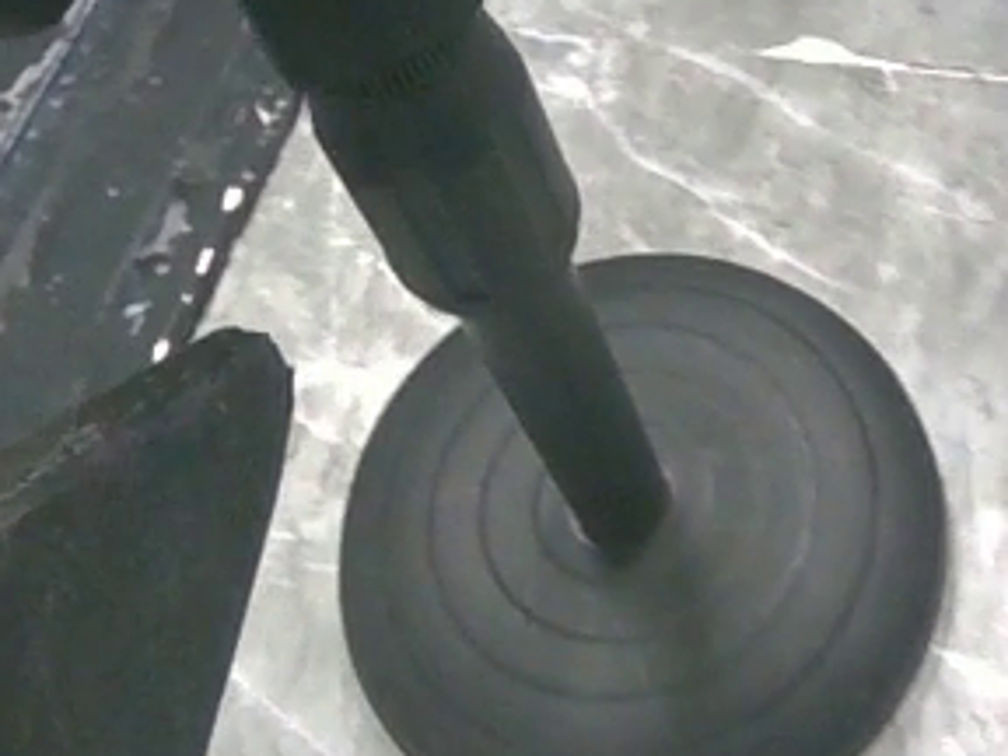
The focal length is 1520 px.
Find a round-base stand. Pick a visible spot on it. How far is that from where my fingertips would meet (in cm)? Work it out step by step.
Where the fingertips would meet: at (654, 377), depth: about 14.9 cm
Round-base stand: at (628, 701), depth: about 25.6 cm
Forward = object depth - fingertip depth = 25.6 - 14.9 = 10.7 cm
Right of the fingertips: about -0.9 cm
Down from the fingertips: about 6.8 cm
Distance = sqrt(forward^2 + right^2 + down^2) = sqrt(10.7^2 + (-0.9)^2 + 6.8^2) = 12.7 cm
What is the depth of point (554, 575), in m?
0.269
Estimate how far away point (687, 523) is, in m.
0.273
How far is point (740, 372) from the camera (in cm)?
29.0
